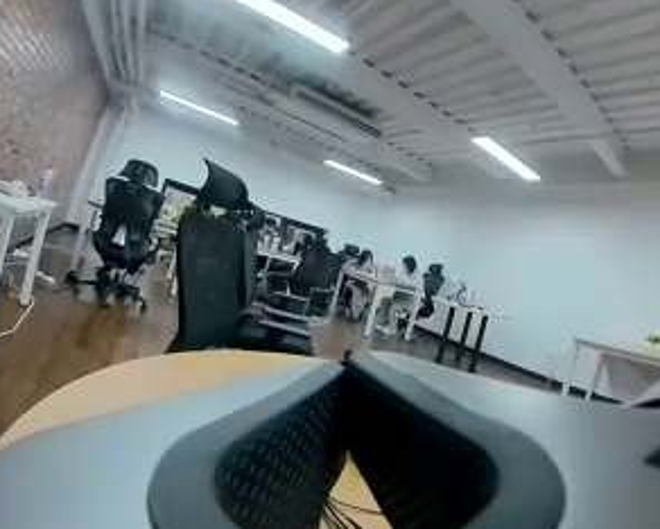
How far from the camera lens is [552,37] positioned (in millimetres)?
1829

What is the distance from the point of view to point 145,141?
4307mm

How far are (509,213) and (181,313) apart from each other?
14.217 feet

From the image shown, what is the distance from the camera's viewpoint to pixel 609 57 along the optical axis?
1797 millimetres

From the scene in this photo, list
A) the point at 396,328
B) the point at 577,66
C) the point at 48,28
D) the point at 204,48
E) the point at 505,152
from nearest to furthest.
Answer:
the point at 48,28, the point at 577,66, the point at 505,152, the point at 204,48, the point at 396,328

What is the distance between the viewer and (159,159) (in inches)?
173.40

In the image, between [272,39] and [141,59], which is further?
[141,59]

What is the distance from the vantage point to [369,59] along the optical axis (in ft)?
9.398

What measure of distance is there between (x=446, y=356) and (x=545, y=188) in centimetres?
245.5

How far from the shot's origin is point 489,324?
14.028 ft

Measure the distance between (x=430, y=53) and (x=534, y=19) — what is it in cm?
97.3

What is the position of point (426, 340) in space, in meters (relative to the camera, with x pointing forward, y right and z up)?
(4.765, 1.336, -1.094)

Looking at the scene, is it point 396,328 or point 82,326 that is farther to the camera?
point 396,328

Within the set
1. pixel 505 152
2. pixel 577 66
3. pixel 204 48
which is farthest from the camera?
pixel 204 48

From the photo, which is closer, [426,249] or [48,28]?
[48,28]

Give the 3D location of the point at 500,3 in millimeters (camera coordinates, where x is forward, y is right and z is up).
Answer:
(1581, 1075, 1589)

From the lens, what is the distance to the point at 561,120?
2.886m

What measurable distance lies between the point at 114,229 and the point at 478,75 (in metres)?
3.464

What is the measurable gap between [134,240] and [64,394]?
2.593 metres

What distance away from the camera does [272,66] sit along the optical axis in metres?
3.472

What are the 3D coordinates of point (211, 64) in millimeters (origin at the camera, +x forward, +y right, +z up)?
(3561, -1482, 2369)

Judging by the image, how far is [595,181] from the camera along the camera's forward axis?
3278mm

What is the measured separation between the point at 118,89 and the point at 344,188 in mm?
3633
